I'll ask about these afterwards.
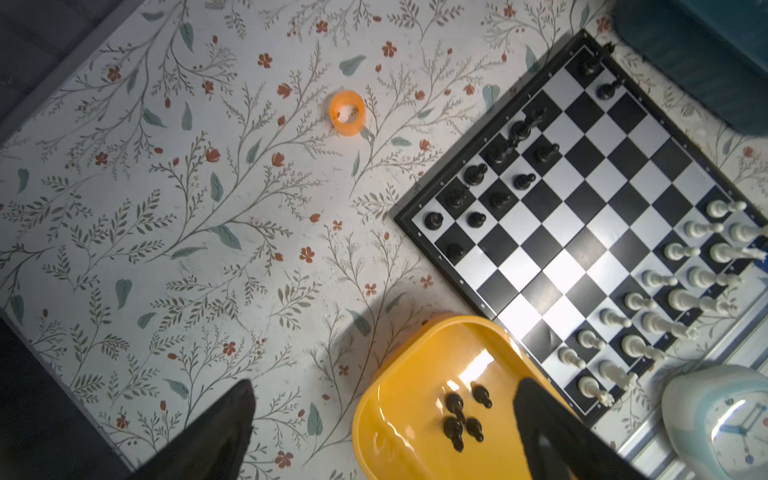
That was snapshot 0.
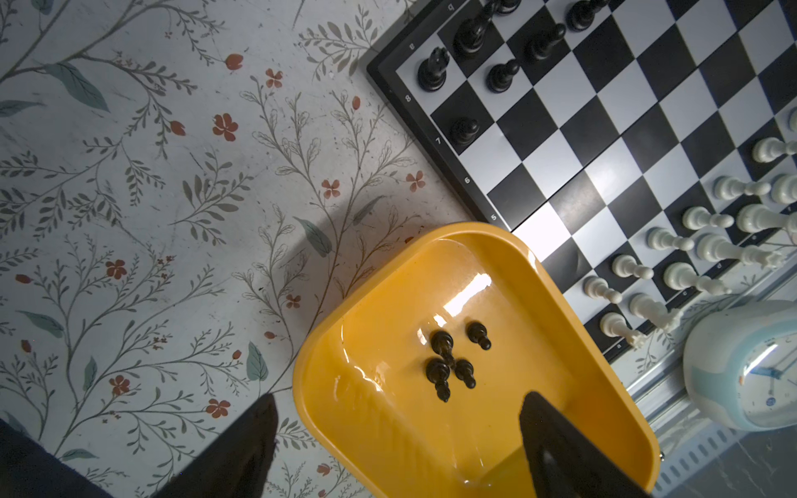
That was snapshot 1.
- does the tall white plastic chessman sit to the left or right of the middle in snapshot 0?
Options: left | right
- right
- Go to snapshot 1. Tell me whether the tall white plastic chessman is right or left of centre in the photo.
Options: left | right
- right
